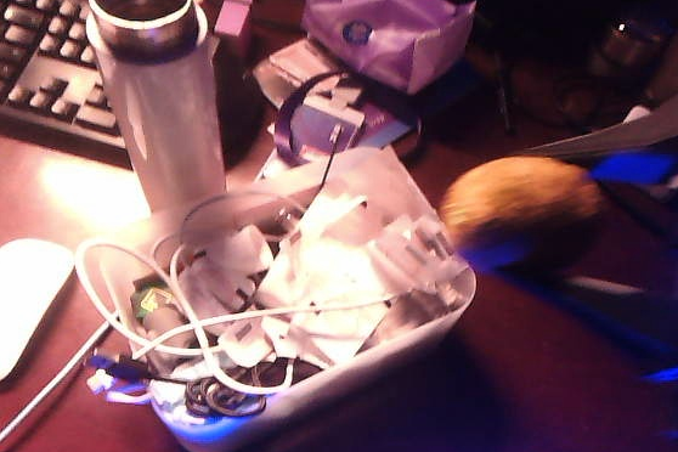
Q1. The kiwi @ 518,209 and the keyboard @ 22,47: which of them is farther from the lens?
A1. The keyboard

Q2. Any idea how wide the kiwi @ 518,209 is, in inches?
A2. Around 2.8 inches

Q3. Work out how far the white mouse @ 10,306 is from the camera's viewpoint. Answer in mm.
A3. Around 396 millimetres

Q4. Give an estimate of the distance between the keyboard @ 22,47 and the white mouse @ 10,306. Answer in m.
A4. Around 0.248 metres

